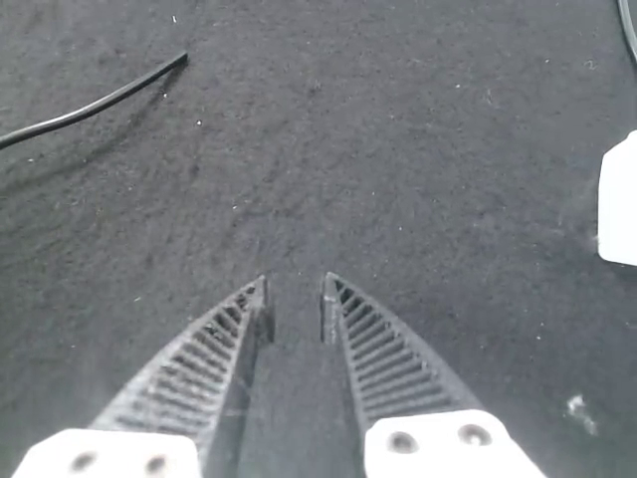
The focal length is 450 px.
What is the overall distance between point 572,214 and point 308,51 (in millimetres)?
138

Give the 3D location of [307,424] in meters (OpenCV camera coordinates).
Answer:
(-0.002, 0.069, 0.162)

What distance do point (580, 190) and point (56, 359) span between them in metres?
0.220

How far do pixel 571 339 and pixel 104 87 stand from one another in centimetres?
22.5

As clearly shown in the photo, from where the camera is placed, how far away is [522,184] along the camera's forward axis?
19.1 centimetres

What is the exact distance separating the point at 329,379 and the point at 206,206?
0.282ft

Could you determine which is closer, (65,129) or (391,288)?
(391,288)

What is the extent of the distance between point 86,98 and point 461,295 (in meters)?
0.186

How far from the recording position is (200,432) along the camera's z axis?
8.1 centimetres

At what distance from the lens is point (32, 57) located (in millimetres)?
217

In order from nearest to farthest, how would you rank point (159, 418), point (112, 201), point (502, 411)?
point (159, 418) → point (502, 411) → point (112, 201)

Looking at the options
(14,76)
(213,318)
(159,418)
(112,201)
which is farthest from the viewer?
(14,76)

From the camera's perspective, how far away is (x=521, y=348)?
0.169 meters

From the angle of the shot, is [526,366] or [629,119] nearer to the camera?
[526,366]

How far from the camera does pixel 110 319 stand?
0.176 m

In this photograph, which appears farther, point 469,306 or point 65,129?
point 65,129

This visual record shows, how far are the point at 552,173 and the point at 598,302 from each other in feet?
0.182

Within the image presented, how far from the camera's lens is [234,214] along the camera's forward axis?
18.9 cm

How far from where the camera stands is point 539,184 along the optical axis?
19.1 centimetres

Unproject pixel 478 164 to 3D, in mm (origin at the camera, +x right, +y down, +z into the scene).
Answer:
(71, -29, 195)

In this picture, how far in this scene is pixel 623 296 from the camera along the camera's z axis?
0.175 m

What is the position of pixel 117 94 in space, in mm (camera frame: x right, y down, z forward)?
(-89, -63, 207)

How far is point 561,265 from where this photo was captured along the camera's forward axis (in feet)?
0.589
